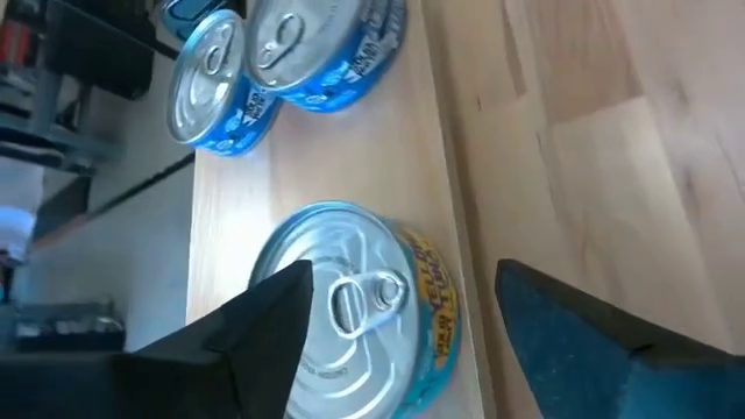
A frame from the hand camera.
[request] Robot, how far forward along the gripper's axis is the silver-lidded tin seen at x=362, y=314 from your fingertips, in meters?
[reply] approx. 0.007 meters
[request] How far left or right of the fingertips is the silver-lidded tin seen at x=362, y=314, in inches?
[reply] left by 0.6 inches
